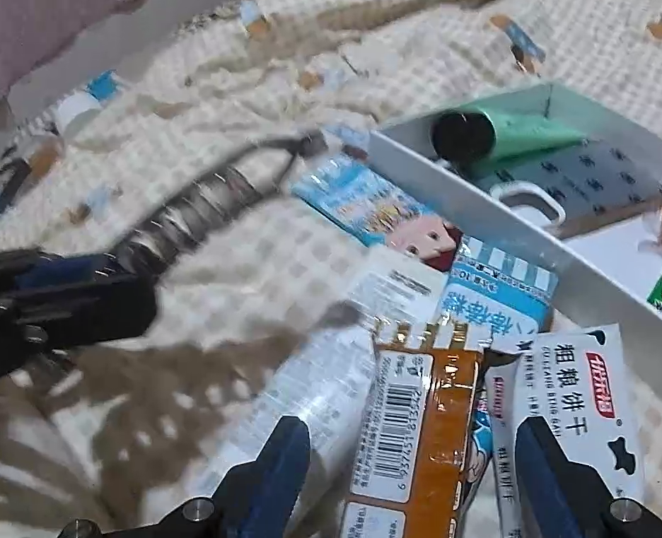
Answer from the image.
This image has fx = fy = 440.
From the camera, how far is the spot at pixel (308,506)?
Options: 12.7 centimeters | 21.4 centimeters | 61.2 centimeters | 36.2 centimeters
12.7 centimeters

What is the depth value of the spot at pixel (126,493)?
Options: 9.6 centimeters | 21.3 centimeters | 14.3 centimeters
14.3 centimeters

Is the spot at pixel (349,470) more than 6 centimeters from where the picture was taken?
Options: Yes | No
Yes

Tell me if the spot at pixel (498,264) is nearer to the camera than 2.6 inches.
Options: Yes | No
No

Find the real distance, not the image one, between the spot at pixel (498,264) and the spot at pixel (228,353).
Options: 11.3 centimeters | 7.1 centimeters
11.3 centimeters

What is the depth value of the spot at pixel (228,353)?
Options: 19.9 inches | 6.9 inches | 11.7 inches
6.9 inches

